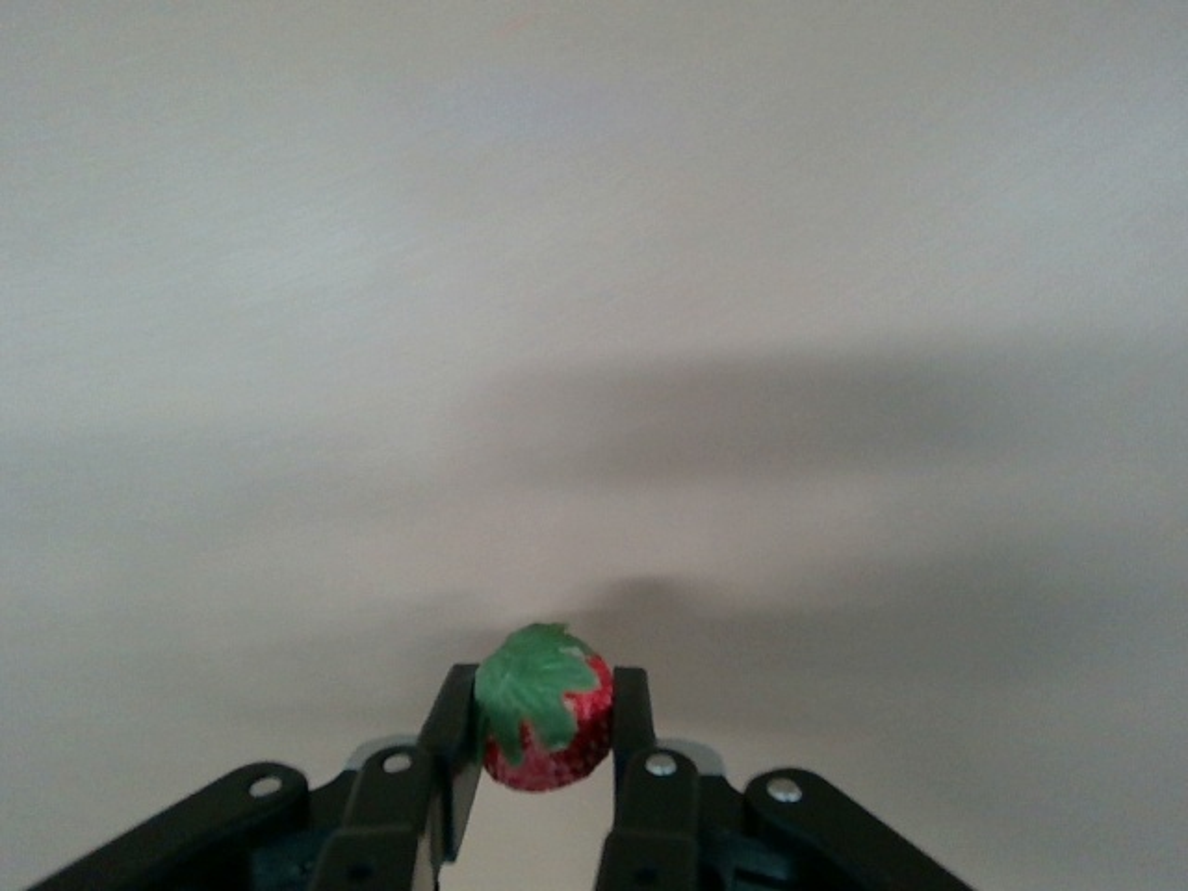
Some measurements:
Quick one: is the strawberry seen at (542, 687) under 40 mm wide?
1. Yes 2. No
1.
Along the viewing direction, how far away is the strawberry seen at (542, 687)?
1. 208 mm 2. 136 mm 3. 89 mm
2.
